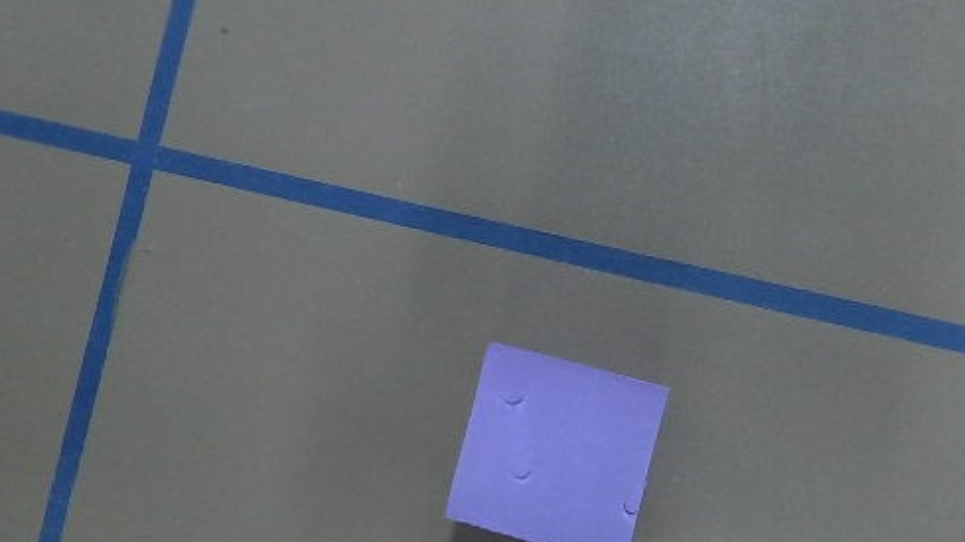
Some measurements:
The purple block appears at a camera distance of 0.299 metres.
Edge to edge, the purple block spans 0.060 metres.
